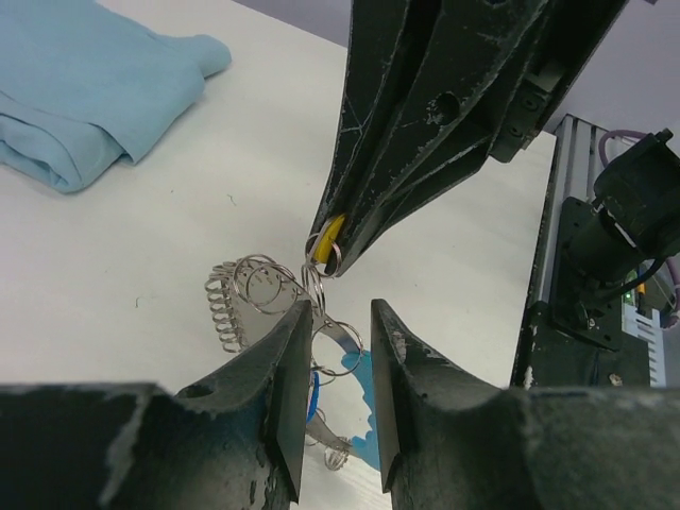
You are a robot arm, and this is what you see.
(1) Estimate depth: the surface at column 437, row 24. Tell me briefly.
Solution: The camera sees the surface at column 437, row 24 at a depth of 0.100 m.
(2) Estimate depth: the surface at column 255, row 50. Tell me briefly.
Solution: The camera sees the surface at column 255, row 50 at a depth of 0.588 m.
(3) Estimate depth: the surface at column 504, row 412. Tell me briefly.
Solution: The camera sees the surface at column 504, row 412 at a depth of 0.035 m.
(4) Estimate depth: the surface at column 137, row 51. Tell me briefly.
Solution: The camera sees the surface at column 137, row 51 at a depth of 0.444 m.
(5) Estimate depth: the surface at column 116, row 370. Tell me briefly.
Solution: The camera sees the surface at column 116, row 370 at a depth of 0.298 m.
